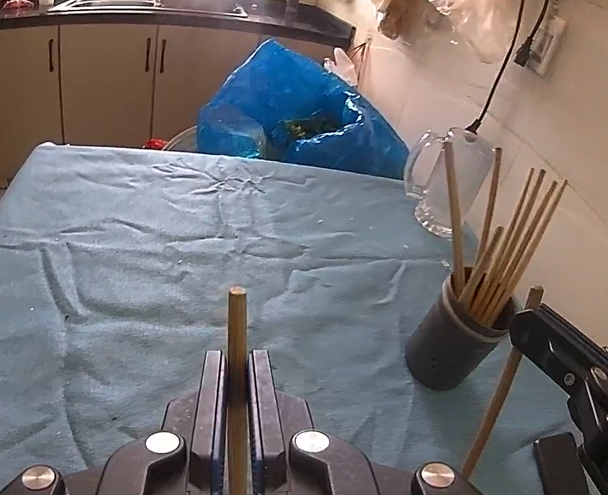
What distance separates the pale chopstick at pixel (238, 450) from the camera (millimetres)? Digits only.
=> 115
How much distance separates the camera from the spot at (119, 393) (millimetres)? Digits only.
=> 284
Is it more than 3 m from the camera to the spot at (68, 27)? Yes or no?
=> No.
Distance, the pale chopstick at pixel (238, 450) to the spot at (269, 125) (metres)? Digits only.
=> 0.816
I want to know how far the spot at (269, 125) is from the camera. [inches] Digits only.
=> 33.8
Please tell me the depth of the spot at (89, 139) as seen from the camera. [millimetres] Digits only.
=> 1413
